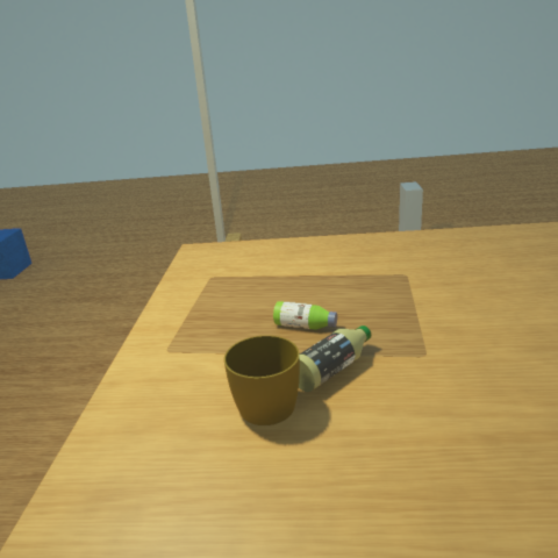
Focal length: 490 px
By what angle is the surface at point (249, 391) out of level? 86 deg
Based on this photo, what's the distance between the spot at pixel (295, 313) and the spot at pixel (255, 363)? 8 in
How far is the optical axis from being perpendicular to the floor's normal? 25 deg
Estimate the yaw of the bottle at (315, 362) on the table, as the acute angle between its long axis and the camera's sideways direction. 44 deg
